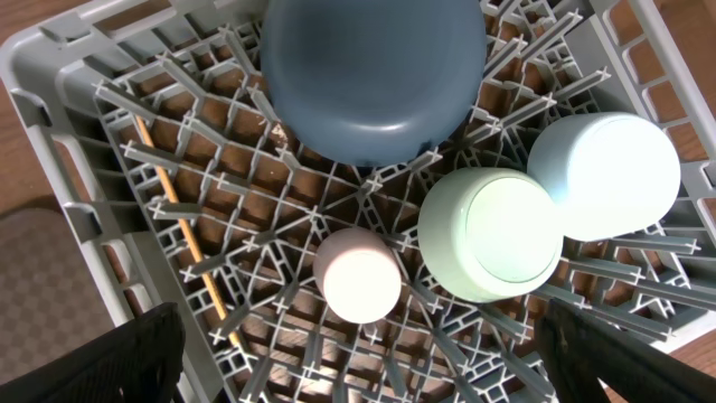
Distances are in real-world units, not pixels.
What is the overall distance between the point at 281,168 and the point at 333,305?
161 millimetres

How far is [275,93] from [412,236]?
0.612 feet

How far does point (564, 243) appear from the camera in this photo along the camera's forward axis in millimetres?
371

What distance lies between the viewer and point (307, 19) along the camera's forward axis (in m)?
0.28

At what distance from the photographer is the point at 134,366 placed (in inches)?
2.98

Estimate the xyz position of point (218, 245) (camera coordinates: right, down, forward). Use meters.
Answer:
(-0.135, 0.045, 0.359)

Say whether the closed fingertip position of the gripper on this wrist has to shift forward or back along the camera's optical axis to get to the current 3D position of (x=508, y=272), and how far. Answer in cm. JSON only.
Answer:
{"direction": "forward", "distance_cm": 17.7}

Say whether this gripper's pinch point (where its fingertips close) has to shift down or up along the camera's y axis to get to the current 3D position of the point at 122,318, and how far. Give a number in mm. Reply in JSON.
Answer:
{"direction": "down", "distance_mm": 52}

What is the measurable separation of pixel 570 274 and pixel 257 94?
34.7 centimetres

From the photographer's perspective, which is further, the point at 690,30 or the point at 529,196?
the point at 690,30

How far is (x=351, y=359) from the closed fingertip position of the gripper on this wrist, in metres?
0.29

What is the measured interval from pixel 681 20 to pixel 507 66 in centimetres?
21.3

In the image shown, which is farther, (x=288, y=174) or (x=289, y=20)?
(x=288, y=174)

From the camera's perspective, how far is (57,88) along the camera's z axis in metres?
0.31

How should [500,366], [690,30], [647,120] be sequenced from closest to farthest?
[647,120] < [500,366] < [690,30]

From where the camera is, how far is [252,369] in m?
0.35

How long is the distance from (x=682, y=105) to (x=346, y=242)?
0.987 ft

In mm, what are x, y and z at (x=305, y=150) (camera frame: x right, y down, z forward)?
(-49, -49, 365)

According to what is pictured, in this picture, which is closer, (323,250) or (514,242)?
(514,242)

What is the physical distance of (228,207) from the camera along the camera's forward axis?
14.26 inches

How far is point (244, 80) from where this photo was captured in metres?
0.36

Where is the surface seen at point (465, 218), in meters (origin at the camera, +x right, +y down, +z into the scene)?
(0.084, 0.014, 0.273)

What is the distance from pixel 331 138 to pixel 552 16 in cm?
27.9

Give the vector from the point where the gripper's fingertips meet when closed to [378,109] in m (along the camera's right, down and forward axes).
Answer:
(0.019, -0.105, 0.187)

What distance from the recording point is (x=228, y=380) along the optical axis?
1.142ft

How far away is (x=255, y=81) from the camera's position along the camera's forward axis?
0.36 meters

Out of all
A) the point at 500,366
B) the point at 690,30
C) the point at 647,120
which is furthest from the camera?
the point at 690,30
